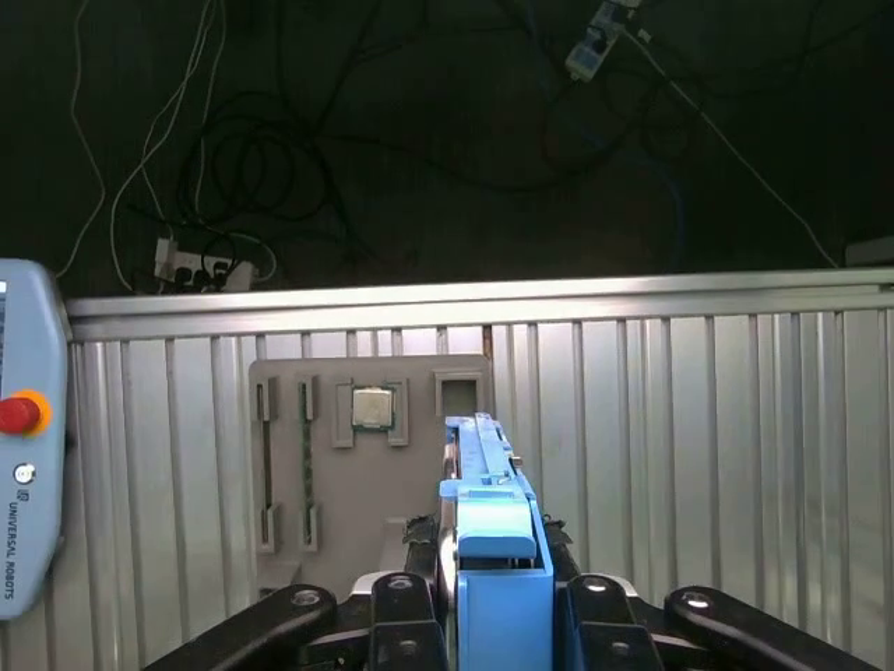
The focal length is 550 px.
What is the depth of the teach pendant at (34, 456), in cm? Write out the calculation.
Physical span ≈ 27.8 cm
Edge pixels: (34, 263), (34, 601)
Span in pixels = 601 - 263 = 338 px
Depth = focal length * physical span / span in pixels = 550 * 27.8 / 338 = 45.2 cm
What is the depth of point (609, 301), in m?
0.49
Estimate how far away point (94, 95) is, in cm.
130.3
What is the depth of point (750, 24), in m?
1.30
